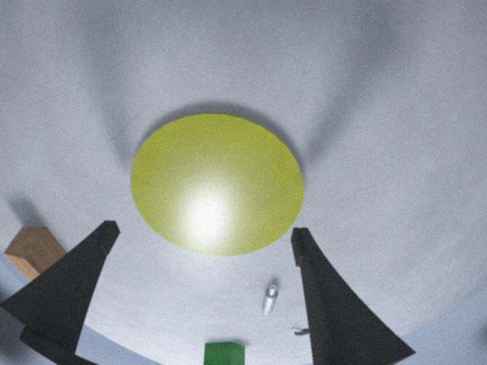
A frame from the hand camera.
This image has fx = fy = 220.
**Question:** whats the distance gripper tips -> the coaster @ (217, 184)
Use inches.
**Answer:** around 0.9 inches

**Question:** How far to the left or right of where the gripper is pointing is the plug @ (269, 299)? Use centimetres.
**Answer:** right 4.0 centimetres

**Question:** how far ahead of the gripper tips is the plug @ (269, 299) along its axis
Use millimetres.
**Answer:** around 16 millimetres

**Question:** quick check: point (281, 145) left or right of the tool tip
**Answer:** right

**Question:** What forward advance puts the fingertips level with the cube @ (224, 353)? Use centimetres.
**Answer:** around 1.2 centimetres

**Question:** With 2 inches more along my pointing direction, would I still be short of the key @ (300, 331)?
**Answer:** no

